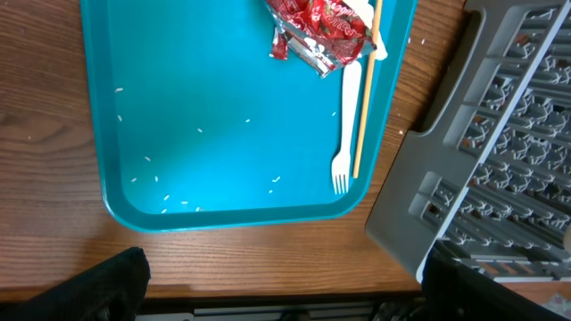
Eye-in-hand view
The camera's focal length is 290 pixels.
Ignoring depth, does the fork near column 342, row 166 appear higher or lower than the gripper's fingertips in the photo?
Higher
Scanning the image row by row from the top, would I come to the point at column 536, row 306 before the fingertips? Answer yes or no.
No
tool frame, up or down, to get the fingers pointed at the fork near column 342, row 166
Down
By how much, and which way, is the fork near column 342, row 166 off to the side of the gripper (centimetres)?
6.9 cm right
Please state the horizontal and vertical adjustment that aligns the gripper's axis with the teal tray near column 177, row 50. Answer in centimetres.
9.7 cm left; 4.8 cm up
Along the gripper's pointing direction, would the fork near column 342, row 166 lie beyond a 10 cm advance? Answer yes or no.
Yes
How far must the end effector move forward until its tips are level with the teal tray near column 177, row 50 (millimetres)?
203 mm
